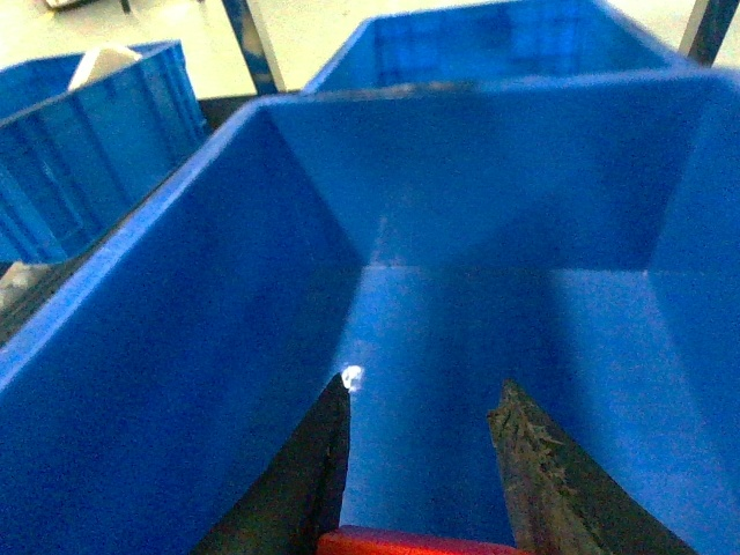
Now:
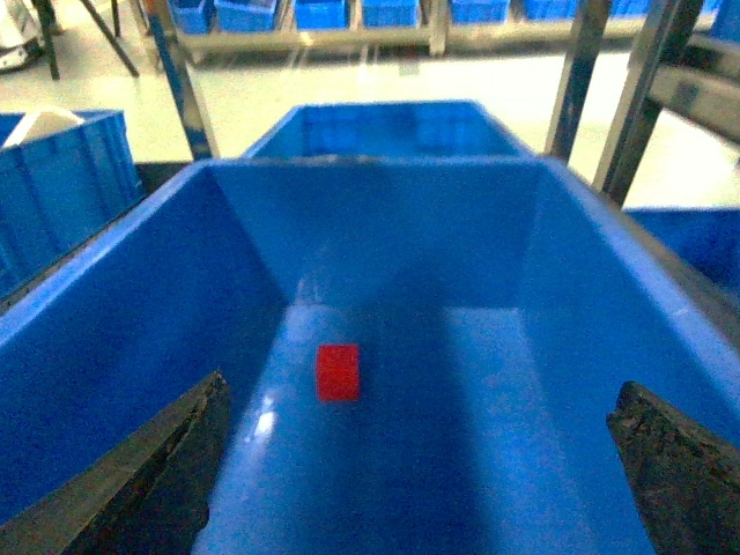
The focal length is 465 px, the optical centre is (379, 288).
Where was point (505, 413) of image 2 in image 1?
[640, 416]
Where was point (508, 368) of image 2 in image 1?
[640, 352]
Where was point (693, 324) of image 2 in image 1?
out of view
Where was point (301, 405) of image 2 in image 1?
[382, 393]
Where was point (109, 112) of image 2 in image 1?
[166, 44]
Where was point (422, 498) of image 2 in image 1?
hidden
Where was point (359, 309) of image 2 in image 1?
[447, 270]
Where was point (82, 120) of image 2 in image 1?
[139, 56]
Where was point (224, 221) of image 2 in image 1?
[288, 171]
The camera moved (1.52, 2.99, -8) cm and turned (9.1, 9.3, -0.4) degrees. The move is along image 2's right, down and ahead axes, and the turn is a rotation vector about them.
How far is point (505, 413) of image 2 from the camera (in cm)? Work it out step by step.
Match in image 1: (640, 416)
Lens distortion: small
Without the rotation = (640, 416) rotated by (-9.1, -9.3, 0.4) degrees = (559, 488)
Disparity in y = 488 − 413 = 75 px
Pixels from centre = 488 − 288 = 200 px
Depth = (focal length × move down − pixels from centre × move ahead) ÷ disparity = (465 × 2.99 − 200 × (-8)) ÷ 75 = (1390.35 − (-1600)) ÷ 75 = 2990.35 ÷ 75 = 39.9 cm
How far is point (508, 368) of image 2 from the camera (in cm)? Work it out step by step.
Match in image 1: (640, 352)
Lens distortion: small
Without the rotation = (640, 352) rotated by (-9.1, -9.3, 0.4) degrees = (554, 424)
Disparity in y = 424 − 368 = 56 px
Pixels from centre = 424 − 288 = 136 px
Depth = (focal length × move down − pixels from centre × move ahead) ÷ disparity = (465 × 2.99 − 136 × (-8)) ÷ 56 = (1390.35 − (-1088)) ÷ 56 = 2478.35 ÷ 56 = 44.3 cm
